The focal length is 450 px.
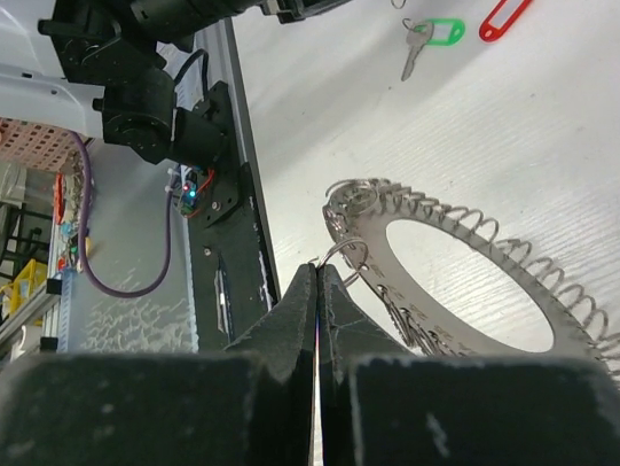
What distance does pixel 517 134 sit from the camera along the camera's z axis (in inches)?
11.92

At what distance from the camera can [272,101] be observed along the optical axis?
0.510m

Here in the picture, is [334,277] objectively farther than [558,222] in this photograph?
No

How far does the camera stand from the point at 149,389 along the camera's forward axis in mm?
34

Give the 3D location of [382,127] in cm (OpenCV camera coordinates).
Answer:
(6.3, -9.2, 38.8)

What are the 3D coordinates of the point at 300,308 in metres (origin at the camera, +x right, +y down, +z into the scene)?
(-0.002, 0.017, 0.102)

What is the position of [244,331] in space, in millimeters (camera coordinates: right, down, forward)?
(-64, 96, 446)

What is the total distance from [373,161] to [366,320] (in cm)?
30.5

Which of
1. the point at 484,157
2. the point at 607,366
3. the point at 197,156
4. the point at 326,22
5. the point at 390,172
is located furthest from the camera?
the point at 197,156

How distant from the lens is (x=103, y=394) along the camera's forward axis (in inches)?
1.32

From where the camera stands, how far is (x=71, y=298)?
76.5 centimetres

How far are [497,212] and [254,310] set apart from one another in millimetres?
248

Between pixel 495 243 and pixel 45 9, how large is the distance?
37.5 cm

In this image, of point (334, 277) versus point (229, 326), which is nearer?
point (334, 277)

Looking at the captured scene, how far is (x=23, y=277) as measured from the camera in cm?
295.0

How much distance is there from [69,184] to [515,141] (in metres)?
0.831

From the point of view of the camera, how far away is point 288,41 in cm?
51.7

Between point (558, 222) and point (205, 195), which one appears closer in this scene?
point (558, 222)

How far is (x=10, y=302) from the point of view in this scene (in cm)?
294.7

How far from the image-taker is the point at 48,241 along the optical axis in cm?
347.2

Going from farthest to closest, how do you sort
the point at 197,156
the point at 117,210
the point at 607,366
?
the point at 117,210, the point at 197,156, the point at 607,366

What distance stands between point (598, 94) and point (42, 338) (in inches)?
32.38
